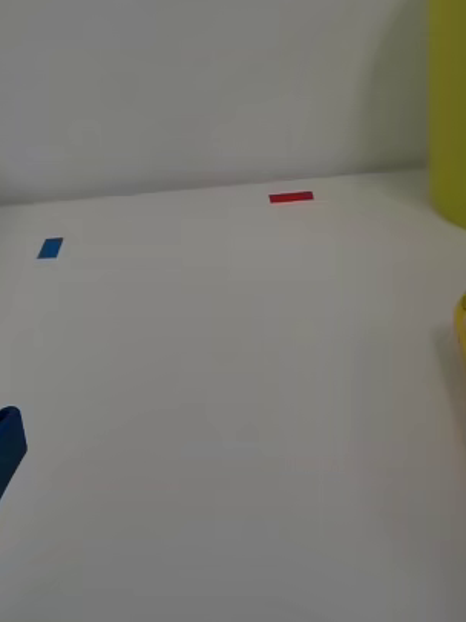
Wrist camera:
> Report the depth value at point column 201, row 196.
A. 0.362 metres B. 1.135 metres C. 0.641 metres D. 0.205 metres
C
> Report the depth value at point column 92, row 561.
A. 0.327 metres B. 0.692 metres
A
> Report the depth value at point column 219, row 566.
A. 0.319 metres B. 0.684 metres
A
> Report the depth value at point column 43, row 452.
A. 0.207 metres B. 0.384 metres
B
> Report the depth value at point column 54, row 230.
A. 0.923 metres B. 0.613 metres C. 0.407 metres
B
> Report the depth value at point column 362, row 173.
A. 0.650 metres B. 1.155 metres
A
